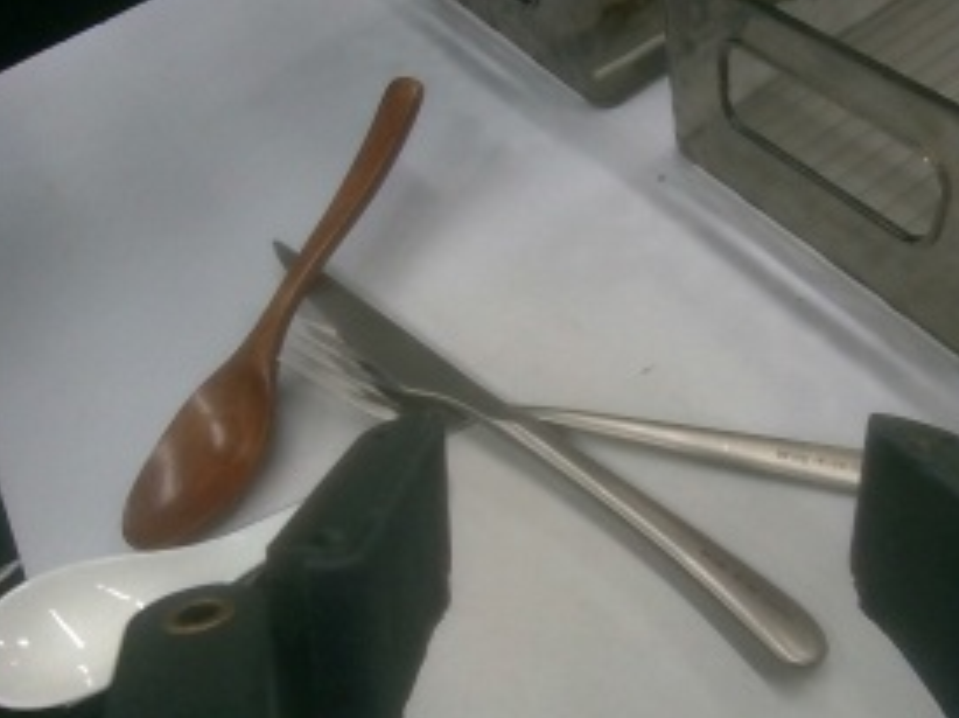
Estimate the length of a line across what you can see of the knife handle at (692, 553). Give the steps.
Physical span ≈ 10.3 cm
Endpoints: (527, 421), (820, 656)
Span in the image = √((820 − 527)² + (656 − 421)²) = 376 px
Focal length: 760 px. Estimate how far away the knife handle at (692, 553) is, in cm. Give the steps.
Distance = focal length × physical span / span in the image = 760 × 10.3 / 376 = 20.8 cm
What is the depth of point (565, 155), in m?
0.300
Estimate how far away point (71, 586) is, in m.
0.217
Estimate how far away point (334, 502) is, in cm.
7.7
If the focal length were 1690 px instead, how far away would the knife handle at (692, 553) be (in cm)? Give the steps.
Distance = focal length × physical span / span in the image = 1690 × 10.3 / 376 = 46.3 cm
